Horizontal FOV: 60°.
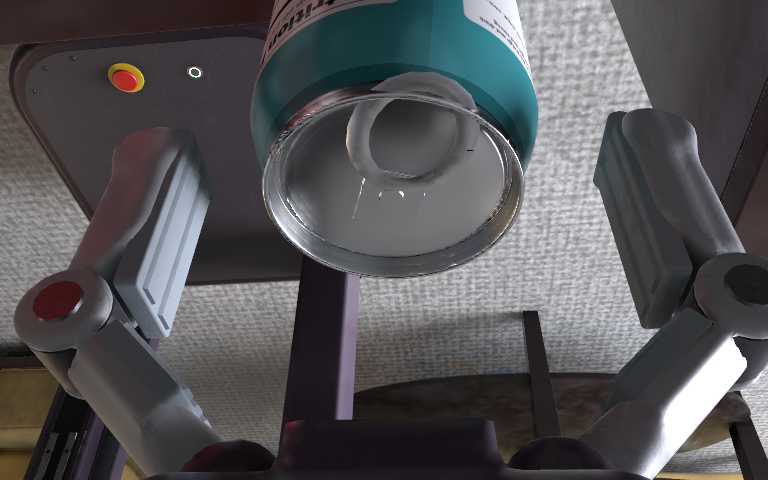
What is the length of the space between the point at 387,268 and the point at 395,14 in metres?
0.05

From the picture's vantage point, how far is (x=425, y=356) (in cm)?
197.0

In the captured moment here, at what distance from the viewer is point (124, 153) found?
0.362 ft

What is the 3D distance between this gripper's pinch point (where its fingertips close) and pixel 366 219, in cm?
1.4

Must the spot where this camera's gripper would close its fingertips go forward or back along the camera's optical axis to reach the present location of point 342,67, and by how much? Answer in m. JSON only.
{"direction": "back", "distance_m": 0.018}

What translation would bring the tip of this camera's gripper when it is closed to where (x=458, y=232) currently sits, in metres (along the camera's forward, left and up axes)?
(0.004, -0.011, -0.015)

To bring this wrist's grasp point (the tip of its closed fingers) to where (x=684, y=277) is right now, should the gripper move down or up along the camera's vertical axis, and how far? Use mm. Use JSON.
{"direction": "down", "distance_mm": 21}

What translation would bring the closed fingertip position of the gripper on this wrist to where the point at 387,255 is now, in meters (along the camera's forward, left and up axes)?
(0.010, 0.002, -0.019)

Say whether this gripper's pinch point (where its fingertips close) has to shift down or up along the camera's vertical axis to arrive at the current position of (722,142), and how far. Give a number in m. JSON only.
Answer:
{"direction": "up", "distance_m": 0.039}

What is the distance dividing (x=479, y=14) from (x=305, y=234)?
50 mm

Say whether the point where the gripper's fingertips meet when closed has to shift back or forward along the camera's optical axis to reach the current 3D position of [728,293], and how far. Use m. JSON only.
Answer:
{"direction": "back", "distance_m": 0.035}

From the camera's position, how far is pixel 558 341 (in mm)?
1895

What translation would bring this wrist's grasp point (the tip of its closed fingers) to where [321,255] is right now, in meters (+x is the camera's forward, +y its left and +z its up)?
(0.007, 0.014, -0.019)

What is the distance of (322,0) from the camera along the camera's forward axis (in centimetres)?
11.0

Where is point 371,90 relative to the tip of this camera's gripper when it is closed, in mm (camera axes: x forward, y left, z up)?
(-22, 4, 6)

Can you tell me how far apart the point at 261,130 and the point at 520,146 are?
0.04 meters

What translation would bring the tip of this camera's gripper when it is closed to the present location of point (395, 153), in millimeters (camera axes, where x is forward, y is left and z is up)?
(-10, 1, -2)

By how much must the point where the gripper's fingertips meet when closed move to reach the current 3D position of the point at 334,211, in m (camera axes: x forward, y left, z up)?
(0.000, 0.012, -0.011)

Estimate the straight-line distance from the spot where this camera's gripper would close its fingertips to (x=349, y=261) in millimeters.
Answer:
24

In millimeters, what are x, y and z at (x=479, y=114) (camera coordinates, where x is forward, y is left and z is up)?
(99, -14, 19)
